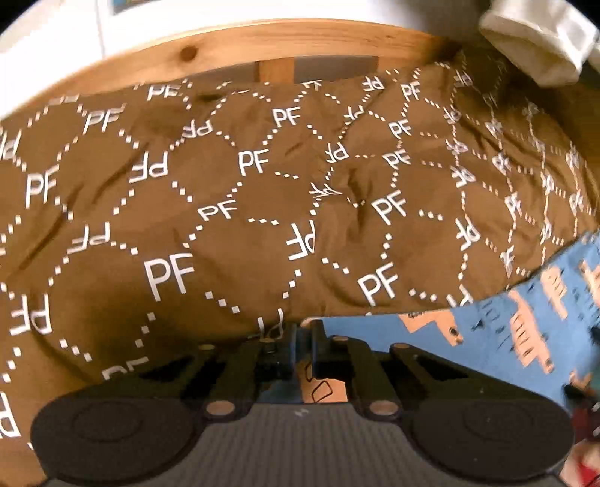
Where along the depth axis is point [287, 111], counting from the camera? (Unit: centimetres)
The depth is 27.6 centimetres.
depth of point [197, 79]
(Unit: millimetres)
Looks like 252 millimetres.
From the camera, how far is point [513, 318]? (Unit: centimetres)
Close to 19.6 centimetres.
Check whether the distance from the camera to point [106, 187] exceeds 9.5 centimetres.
yep
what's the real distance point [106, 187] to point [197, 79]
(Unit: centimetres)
I'd say 17.6 centimetres.
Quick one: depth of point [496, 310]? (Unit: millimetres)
Looks like 196 millimetres.
